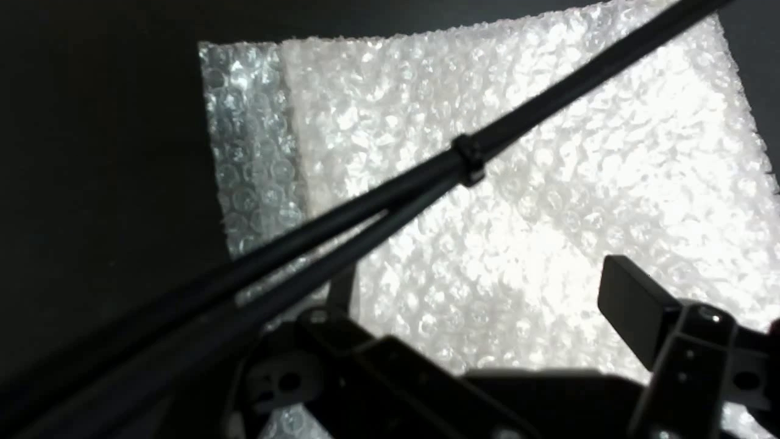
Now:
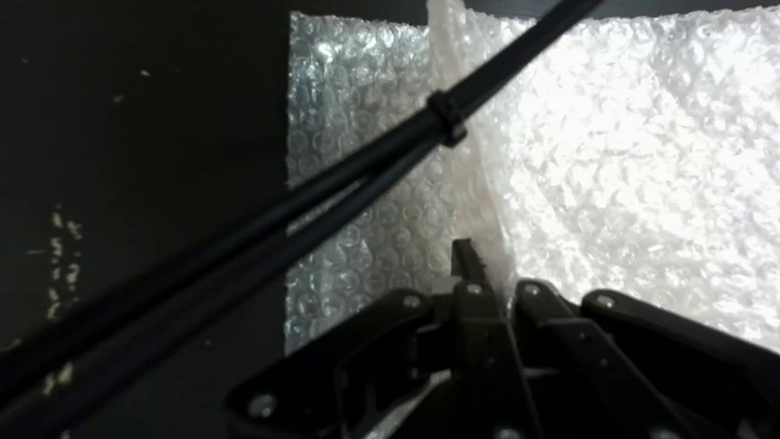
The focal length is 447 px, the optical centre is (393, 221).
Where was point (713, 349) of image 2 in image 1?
on the gripper
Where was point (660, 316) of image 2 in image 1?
on the gripper
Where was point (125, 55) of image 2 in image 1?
out of view
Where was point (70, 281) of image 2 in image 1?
out of view
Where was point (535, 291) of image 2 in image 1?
on the gripper
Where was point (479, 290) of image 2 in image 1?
on the gripper
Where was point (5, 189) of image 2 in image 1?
out of view
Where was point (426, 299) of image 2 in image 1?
on the gripper
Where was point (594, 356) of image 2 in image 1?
on the gripper
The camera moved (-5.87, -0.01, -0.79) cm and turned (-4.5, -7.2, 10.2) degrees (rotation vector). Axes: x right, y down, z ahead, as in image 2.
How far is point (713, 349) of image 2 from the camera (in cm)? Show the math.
Same point in image 1: it moves with the camera, so can't triangulate
Estimated depth ≈ 10.1 cm
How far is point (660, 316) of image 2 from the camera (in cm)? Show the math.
Same point in image 1: it moves with the camera, so can't triangulate
Estimated depth ≈ 11.4 cm
